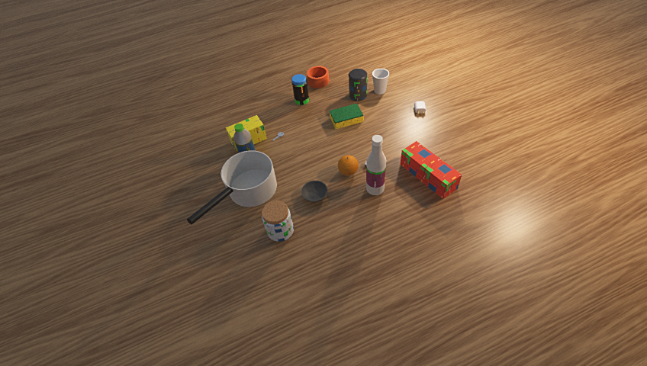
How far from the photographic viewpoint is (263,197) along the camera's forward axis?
126.1 cm

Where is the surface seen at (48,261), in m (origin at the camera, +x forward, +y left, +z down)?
(1.202, 0.860, 0.245)

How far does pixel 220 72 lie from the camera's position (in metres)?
1.781

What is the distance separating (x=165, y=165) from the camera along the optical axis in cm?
142.6

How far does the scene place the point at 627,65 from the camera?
1586 mm

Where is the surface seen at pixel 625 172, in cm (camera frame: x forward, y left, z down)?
(124.5, -97.8, -3.3)

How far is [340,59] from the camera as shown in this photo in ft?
5.817

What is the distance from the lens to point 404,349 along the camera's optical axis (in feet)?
3.141

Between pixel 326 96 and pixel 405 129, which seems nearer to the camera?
pixel 405 129

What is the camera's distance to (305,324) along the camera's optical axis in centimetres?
101.6

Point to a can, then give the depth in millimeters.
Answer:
(358,85), 1508 millimeters

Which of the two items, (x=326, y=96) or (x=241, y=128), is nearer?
(x=241, y=128)

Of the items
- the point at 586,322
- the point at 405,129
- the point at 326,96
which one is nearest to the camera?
the point at 586,322

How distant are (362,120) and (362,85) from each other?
0.147 metres

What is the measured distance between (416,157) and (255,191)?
534 mm

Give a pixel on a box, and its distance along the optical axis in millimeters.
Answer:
[430,169], 1223 millimeters

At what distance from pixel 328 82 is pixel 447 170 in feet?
2.305

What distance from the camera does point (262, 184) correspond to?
1215mm

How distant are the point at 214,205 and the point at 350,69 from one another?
920mm

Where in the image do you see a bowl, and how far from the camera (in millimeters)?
[314, 191], 1291 millimeters

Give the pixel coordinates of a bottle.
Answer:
(243,139)
